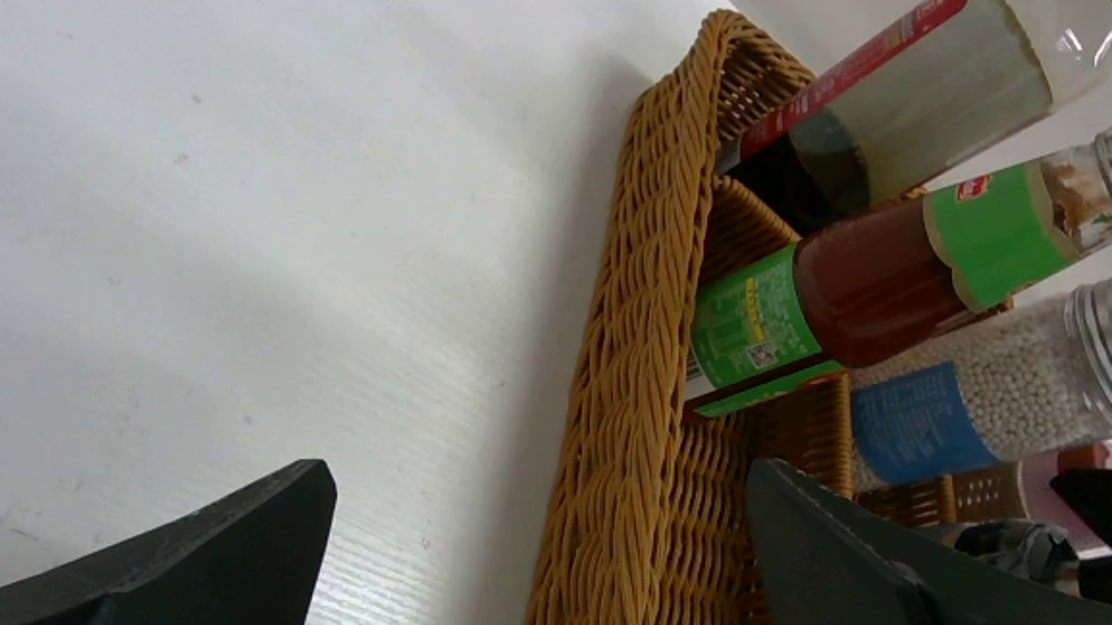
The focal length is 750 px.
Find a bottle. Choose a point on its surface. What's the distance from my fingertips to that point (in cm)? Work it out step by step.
Where the fingertips would meet: at (536, 478), depth ≈ 14.9 cm
Bottle: at (1022, 35), depth ≈ 26.3 cm
Ahead = object depth - fingertip depth = 26.3 - 14.9 = 11.4 cm
Right of the fingertips ≈ 16.8 cm
Down from the fingertips ≈ -14.3 cm
Distance = sqrt(ahead^2 + right^2 + down^2) = sqrt(11.4^2 + 16.8^2 + (-14.3)^2) = 24.8 cm
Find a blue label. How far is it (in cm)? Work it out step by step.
Pixel: (914, 433)
Edges: (903, 377), (934, 474)
Span in the image = sqrt((934 - 903)^2 + (474 - 377)^2) = 102 px
Physical span ≈ 4.5 cm
Distance = focal length * physical span / span in the image = 750 * 4.5 / 102 = 33.1 cm
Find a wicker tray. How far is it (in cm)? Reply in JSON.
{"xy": [679, 614], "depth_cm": 29.1}
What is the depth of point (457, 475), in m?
0.260
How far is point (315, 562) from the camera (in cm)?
14.1
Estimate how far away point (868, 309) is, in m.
0.248
